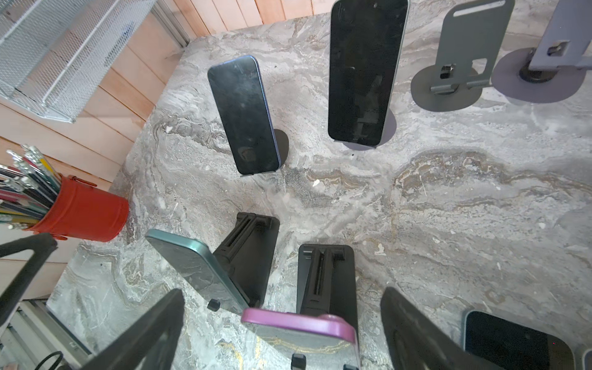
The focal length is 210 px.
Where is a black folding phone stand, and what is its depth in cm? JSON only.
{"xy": [447, 85], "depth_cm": 25.7}
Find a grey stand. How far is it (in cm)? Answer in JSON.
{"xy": [523, 71], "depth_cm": 26.5}
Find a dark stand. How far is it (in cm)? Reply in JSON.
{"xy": [247, 238], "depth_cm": 27.3}
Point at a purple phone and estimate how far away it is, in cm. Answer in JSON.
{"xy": [321, 339], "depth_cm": 12.3}
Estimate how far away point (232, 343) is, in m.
0.269
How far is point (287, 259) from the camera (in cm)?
28.6
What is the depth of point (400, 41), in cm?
19.4
